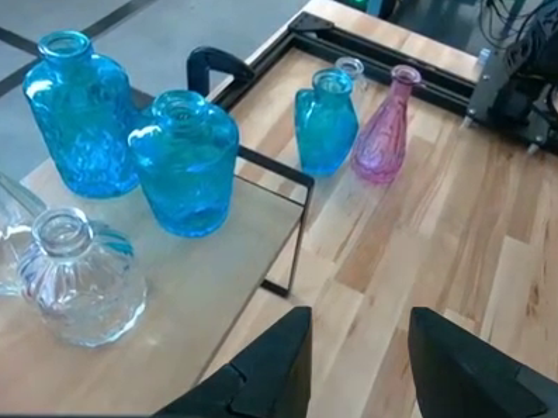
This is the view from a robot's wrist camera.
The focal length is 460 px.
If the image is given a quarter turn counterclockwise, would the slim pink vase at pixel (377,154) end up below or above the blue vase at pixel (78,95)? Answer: above
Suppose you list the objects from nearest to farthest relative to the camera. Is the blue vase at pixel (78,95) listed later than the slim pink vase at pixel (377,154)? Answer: no
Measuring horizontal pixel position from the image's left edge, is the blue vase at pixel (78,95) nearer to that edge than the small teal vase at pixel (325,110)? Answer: yes
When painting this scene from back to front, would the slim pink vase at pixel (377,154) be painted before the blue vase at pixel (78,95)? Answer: yes
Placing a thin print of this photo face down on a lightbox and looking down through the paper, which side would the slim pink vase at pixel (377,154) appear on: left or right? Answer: left
